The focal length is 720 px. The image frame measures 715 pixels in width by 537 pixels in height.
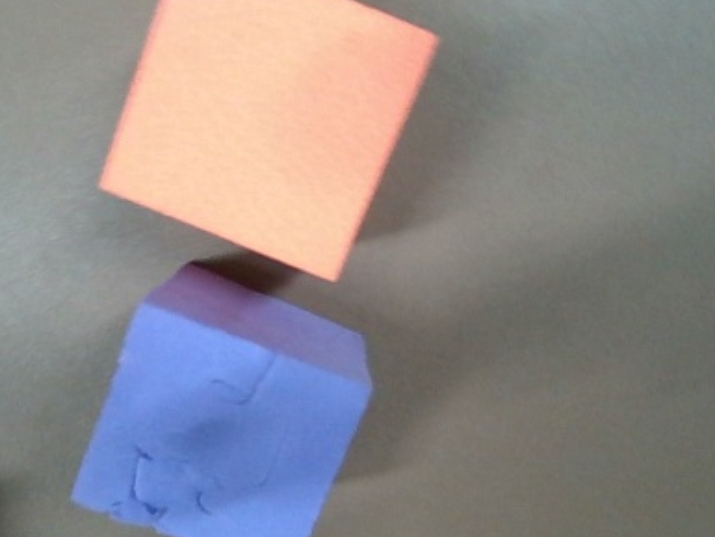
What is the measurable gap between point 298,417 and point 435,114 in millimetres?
104

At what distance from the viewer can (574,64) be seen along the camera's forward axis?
22.5 centimetres

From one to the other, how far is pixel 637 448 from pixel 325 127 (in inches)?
6.16

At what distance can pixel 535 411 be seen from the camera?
0.240 metres

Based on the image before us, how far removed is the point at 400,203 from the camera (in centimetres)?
23.0

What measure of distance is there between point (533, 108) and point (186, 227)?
114mm

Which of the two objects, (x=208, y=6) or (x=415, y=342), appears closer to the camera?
(x=208, y=6)

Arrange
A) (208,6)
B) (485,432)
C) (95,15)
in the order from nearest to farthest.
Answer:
(208,6)
(95,15)
(485,432)

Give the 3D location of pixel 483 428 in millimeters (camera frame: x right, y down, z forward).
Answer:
(42, 53, 241)

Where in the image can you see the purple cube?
(223, 432)

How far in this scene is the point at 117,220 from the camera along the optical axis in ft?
0.748

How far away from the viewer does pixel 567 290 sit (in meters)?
0.235

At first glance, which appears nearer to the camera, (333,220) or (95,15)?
(333,220)

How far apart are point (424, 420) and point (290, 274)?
66 millimetres

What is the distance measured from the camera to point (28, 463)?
0.239 meters

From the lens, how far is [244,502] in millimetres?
180

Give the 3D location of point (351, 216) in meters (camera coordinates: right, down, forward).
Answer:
(-0.002, -0.012, 0.169)

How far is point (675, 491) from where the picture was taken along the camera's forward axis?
24.6cm
